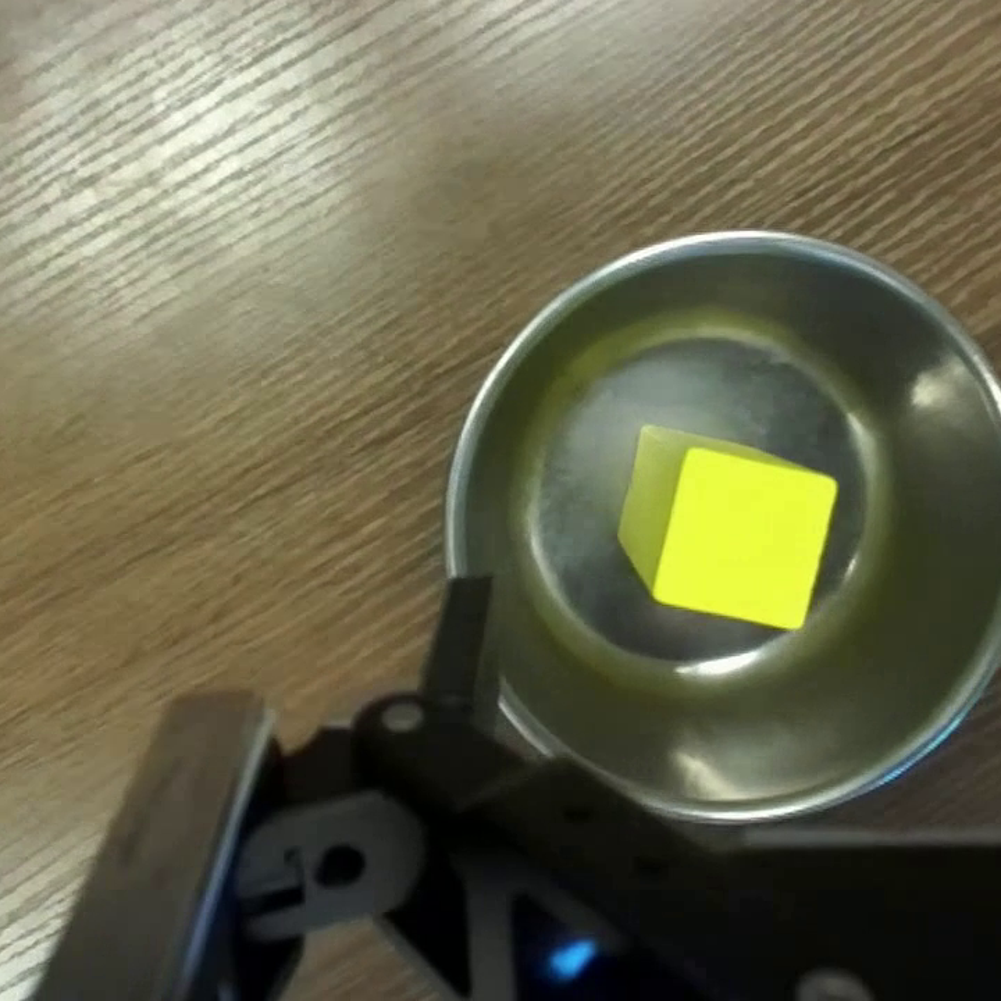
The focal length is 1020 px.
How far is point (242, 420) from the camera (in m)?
0.25
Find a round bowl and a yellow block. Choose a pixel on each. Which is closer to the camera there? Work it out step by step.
Round bowl: pixel (745, 338), depth ≈ 24.7 cm
Yellow block: pixel (727, 509), depth ≈ 19.2 cm
Comparison: 19.2 < 24.7
Closer: yellow block
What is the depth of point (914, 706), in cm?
24.1
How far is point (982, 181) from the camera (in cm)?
25.5
